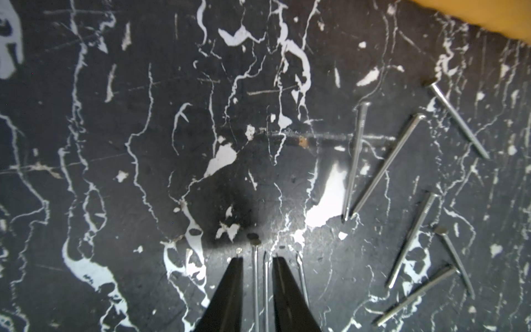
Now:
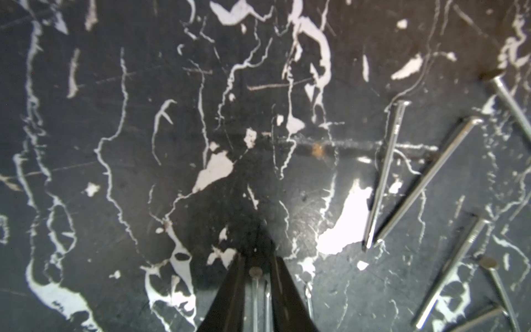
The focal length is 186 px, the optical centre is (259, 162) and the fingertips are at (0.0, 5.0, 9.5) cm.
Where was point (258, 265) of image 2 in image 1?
[258, 238]
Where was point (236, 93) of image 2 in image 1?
[238, 98]
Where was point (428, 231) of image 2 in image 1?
[393, 206]
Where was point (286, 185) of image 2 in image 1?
[279, 170]
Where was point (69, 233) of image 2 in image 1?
[101, 214]
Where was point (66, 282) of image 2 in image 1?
[96, 257]
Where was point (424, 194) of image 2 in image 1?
[388, 175]
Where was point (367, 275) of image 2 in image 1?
[346, 244]
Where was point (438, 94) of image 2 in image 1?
[392, 97]
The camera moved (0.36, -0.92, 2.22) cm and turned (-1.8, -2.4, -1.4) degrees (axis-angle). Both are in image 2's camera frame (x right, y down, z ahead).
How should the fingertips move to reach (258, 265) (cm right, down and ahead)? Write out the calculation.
Same point in image 1: (258, 238)
Lens distortion: small
Without the rotation = (258, 238) rotated by (1.8, 2.4, 1.4) degrees = (264, 231)
Disparity in y = 231 − 265 = -34 px
Pixels from centre = 231 − 162 = 69 px
Depth = (focal length × move down − pixels from centre × move ahead) / disparity = (186 × (-0.92) − 69 × 2.22) / (-34) = (-171.12 − 153.18) / (-34) = -324.3 / (-34) = 9.5 cm
Right of the camera ≈ -0.1 cm
Down from the camera ≈ 5.0 cm
From the fingertips = (right, down, depth) − fingertips = (-0.1, 5.0, 9.5) − (0.0, 5.0, 9.5) = (-0.1, 0.0, 0.0) cm
If I closed now, would that point be between the fingertips? yes
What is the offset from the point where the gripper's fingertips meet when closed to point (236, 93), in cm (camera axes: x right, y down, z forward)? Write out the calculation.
Same point in image 1: (238, 98)
Lens distortion: small
Without the rotation = (238, 98) rotated by (1.8, 2.4, 1.4) degrees = (247, 91)
Disparity in x = 247 − 236 = 11 px
Pixels from centre = 247 − 259 = -12 px
Depth = (focal length × move right − pixels from centre × move ahead) / disparity = (186 × 0.36 − (-12) × 2.22) / 11 = (66.96 − (-26.64)) / 11 = 93.6 / 11 = 8.5 cm
Right of the camera ≈ -1.1 cm
Down from the camera ≈ -2.9 cm
From the fingertips = (right, down, depth) − fingertips = (-1.1, -2.9, 8.5) − (0.0, 5.0, 9.5) = (-1.1, -7.9, -1.0) cm
If I closed now, would that point be between the fingertips? no
